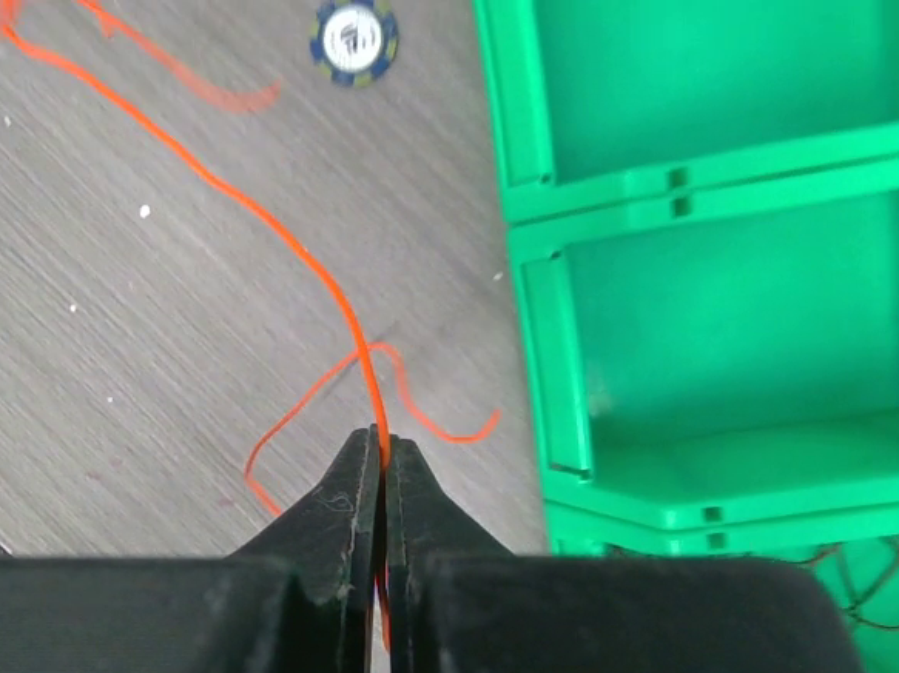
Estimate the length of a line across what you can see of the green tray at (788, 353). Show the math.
Real span: about 12.1 cm
Opposite edges: (775, 179), (821, 516)
Span in pixels = sqrt((821 - 775)^2 + (516 - 179)^2) = 340 px
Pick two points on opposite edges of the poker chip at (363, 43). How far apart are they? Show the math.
Real span: about 4.0 cm
Opposite edges: (310, 43), (397, 43)
Span in pixels = 397 - 310 = 87 px
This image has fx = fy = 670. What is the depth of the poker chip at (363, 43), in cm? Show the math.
Distance = focal length * real span / span in pixels = 670 * 4.0 / 87 = 30.8 cm
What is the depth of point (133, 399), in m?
0.340
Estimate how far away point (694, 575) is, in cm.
3.4
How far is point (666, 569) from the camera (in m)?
0.034
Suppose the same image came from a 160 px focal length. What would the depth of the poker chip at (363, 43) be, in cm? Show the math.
Distance = focal length * real span / span in pixels = 160 * 4.0 / 87 = 7.4 cm
